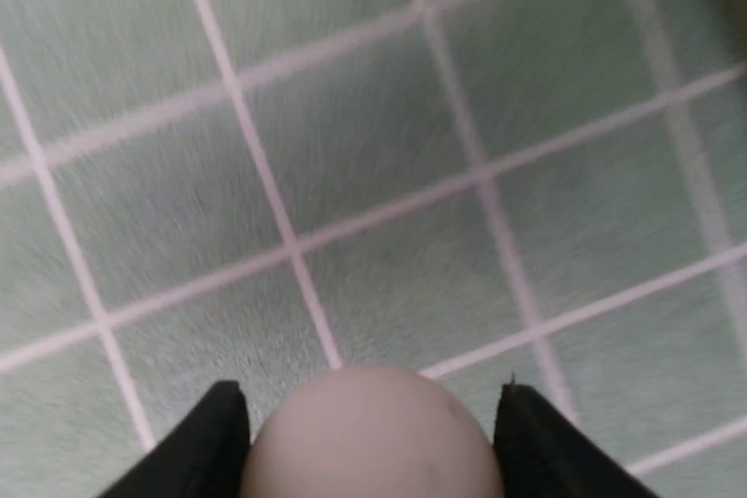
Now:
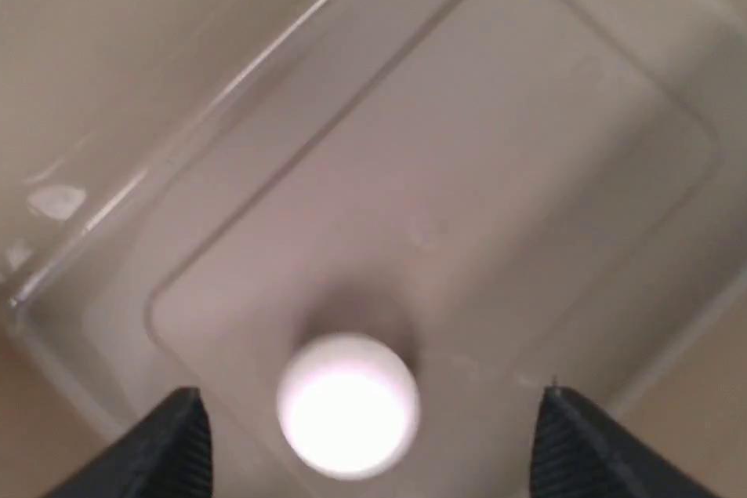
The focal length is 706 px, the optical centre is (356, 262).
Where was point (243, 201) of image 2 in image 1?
out of view
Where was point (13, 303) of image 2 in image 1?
out of view
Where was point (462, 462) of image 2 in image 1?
out of view
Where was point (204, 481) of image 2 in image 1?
on the gripper
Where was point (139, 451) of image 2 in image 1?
on the gripper
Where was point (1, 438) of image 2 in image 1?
out of view
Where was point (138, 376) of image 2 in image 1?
out of view
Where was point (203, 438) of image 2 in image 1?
on the gripper
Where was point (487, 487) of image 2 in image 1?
out of view
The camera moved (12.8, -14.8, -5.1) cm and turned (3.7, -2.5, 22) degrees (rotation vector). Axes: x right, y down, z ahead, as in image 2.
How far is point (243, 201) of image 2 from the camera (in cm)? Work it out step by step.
In image 1: out of view, so can't triangulate
Depth by eye ≈ 21.5 cm
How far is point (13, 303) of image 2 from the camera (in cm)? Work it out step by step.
In image 1: out of view, so can't triangulate
Depth by eye ≈ 20.9 cm
